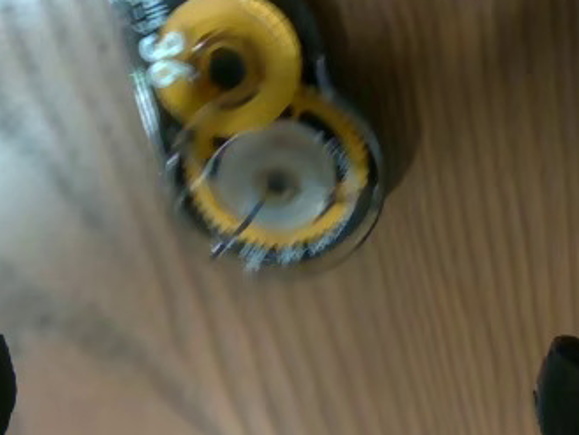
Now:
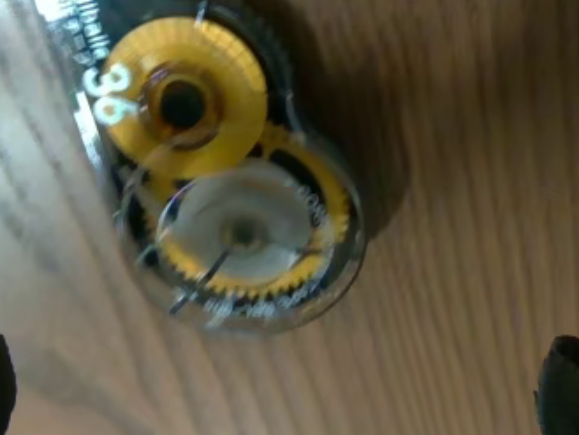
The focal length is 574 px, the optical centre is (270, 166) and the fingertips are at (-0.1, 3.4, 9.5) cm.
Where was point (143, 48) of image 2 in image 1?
[195, 17]
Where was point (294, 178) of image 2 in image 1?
[322, 135]
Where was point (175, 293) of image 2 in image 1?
[212, 242]
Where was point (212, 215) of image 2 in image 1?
[248, 170]
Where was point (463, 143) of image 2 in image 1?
[468, 105]
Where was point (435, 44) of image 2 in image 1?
[444, 17]
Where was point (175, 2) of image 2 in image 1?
out of view
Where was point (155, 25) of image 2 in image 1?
out of view
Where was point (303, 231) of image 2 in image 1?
[329, 184]
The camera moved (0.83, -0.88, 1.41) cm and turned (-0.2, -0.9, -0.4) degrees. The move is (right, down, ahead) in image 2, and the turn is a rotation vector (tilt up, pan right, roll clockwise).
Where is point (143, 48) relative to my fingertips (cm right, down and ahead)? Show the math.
Match in image 1: (195, 17)
Lens distortion: small
With the camera's turn undone = (195, 17) rotated by (0.2, 0.9, 0.4) degrees = (205, 15)
Disparity in x = 205 - 143 = 62 px
Pixels from centre = 205 - 270 = -65 px
Depth = (focal length · move right - pixels from centre · move ahead) / disparity = (574 · 0.83 - (-65) · 1.41) / 62 = (476.42 - (-91.65)) / 62 = 568.07 / 62 = 9.2 cm
Right of the camera = (x - centre x) · depth / focal length = (143 - 270) · 9.2 / 574 = -2.0 cm
Down from the camera = (y - centre y) · depth / focal length = (48 - 166) · 9.2 / 574 = -1.9 cm
From the fingertips = (right, down, depth) - fingertips = (-2.0, -1.9, 9.2) - (-0.1, 3.4, 9.5) = (-1.9, -5.3, -0.3) cm
If I closed now, would that point be between the fingertips? no
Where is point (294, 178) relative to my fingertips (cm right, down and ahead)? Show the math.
Match in image 1: (322, 135)
Lens distortion: small
With the camera's turn undone = (322, 135) rotated by (0.2, 0.9, 0.4) degrees = (331, 133)
Disparity in y = 133 - 178 = -45 px
Pixels from centre = 133 - 166 = -33 px
Depth = (focal length · move down - pixels from centre · move ahead) / disparity = (574 · (-0.88) - (-33) · 1.41) / (-45) = (-505.12 - (-46.53)) / (-45) = -458.59 / (-45) = 10.2 cm
Right of the camera = (x - centre x) · depth / focal length = (294 - 270) · 10.2 / 574 = 0.4 cm
Down from the camera = (y - centre y) · depth / focal length = (178 - 166) · 10.2 / 574 = 0.2 cm
From the fingertips = (right, down, depth) - fingertips = (0.4, 0.2, 10.2) - (-0.1, 3.4, 9.5) = (0.5, -3.2, 0.7) cm
If I closed now, would that point be between the fingertips? no
